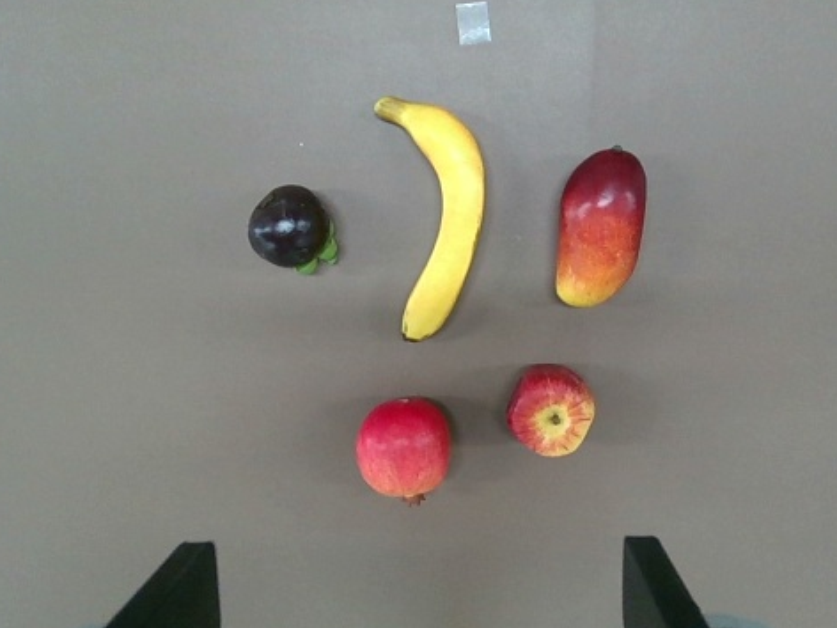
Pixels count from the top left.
Please find the distance between the banana @ (445,217) and the gripper's fingertips.
(A) 710 millimetres (B) 391 millimetres
Answer: B
lateral offset of the apple @ (552,408) from the gripper fingers?
(A) left 74 millimetres (B) right 74 millimetres
Answer: B
What distance along the pointing axis separates the jaws from the apple @ (552,408)?
(A) 359 millimetres (B) 232 millimetres (C) 97 millimetres (D) 150 millimetres
Answer: A
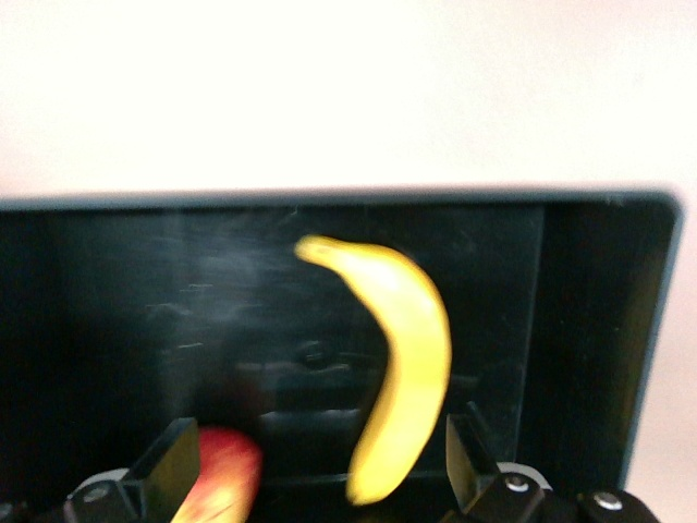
Please find the distance between the box @ (588,327) and the gripper's fingertips.
(A) 272 millimetres (B) 168 millimetres
Answer: B
lateral offset of the yellow banana @ (408,360) from the gripper fingers?
(A) left 45 millimetres (B) right 45 millimetres
Answer: B
What distance along the pointing axis separates the jaws from the red-yellow apple @ (224,479)?
(A) 190 millimetres (B) 87 millimetres (C) 18 millimetres (D) 40 millimetres
Answer: B
